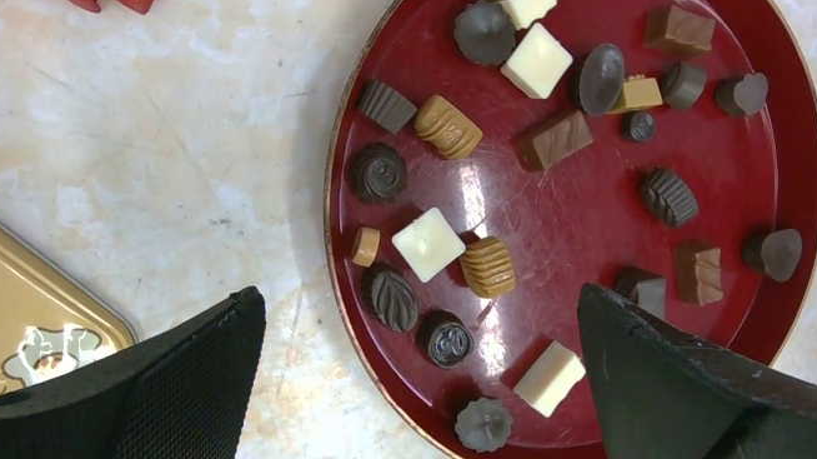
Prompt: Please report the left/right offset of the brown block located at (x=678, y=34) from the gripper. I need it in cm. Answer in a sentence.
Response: Measured sideways from the fingers, the position of the brown block located at (x=678, y=34) is 14 centimeters to the right.

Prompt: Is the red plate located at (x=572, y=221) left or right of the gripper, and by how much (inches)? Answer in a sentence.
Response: Seen from the wrist camera, the red plate located at (x=572, y=221) is offset from the fingertips by 3 inches to the right.

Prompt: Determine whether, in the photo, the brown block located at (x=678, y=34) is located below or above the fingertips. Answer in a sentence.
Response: The brown block located at (x=678, y=34) appears above the fingertips in the photo.

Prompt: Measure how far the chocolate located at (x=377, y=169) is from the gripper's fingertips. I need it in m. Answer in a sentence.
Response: The gap from the gripper tips to the chocolate located at (x=377, y=169) is around 0.11 meters.

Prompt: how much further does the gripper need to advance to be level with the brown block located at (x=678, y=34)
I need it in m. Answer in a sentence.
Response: Only counting the approach direction, the brown block located at (x=678, y=34) is forward of the fingertip plane by 0.19 meters.

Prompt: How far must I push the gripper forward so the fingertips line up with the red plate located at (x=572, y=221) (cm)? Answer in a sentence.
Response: The gripper's remaining advance to be level with the red plate located at (x=572, y=221) is 12 centimeters.

